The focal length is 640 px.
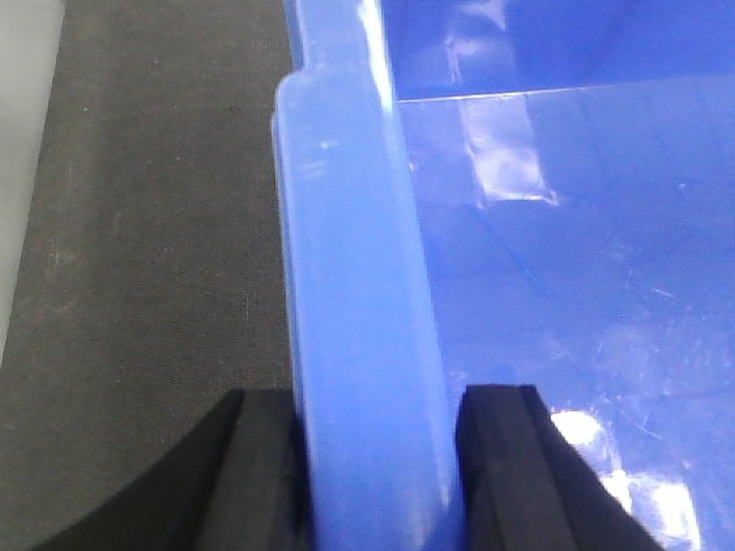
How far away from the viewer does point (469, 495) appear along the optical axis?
88 millimetres

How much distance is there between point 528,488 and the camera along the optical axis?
0.260ft

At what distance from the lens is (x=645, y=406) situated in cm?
27.3

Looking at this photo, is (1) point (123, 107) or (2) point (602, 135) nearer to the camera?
(2) point (602, 135)

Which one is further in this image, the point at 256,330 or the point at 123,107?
the point at 123,107

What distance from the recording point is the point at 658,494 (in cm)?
26.4

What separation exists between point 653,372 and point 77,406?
0.342 meters

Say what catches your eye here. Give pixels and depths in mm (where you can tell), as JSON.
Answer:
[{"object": "pale floor strip", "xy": [0, 216]}, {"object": "belt", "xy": [149, 216], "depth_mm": 499}]

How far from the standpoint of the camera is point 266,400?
98 mm

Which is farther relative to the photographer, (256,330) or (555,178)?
(256,330)

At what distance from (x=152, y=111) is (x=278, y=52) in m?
0.124

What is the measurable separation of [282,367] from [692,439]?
210 mm

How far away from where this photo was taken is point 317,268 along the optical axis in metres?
0.103

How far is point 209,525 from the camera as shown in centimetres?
7.4

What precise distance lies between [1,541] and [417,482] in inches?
14.44

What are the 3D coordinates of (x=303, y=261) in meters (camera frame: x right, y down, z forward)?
(-0.010, -0.002, 0.104)

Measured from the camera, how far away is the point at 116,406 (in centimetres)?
42.0

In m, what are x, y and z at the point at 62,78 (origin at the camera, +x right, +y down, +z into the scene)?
(-0.258, -0.166, 0.542)
